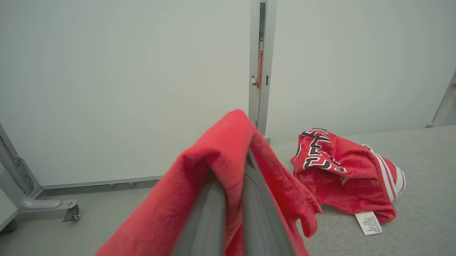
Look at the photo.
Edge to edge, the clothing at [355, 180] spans 108 millimeters.
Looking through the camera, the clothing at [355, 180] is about 263 millimeters away.
